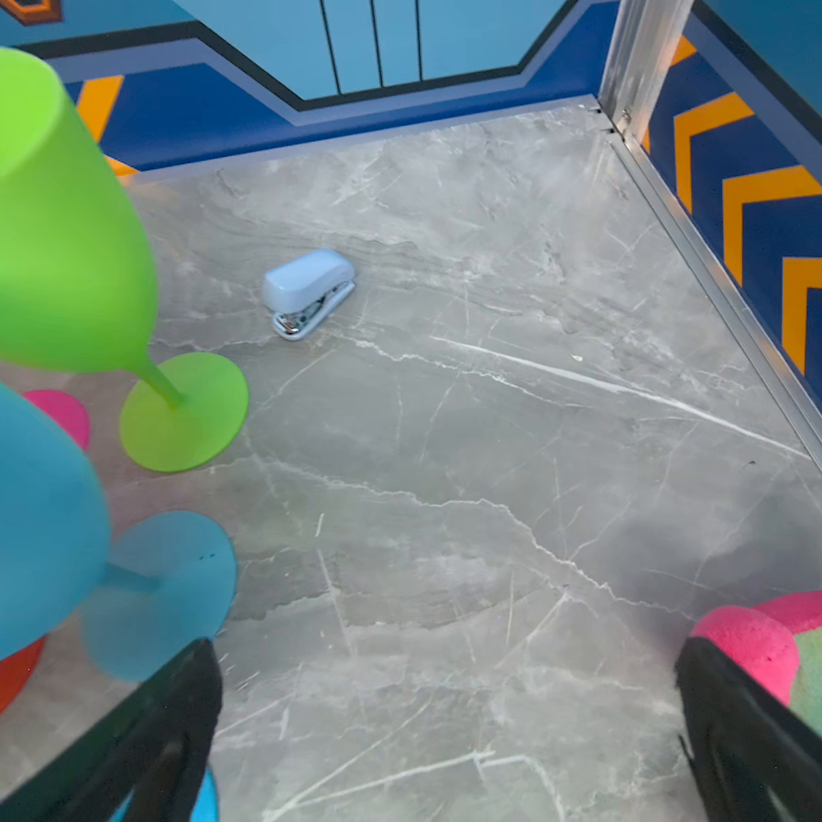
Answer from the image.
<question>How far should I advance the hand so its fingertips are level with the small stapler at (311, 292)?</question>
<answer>about 21.8 cm</answer>
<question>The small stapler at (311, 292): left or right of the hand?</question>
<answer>left</answer>
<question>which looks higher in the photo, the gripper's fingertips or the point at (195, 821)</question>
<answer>the gripper's fingertips</answer>
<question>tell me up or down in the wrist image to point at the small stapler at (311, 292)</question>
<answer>up</answer>
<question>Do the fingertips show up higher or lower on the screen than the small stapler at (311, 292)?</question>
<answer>lower</answer>
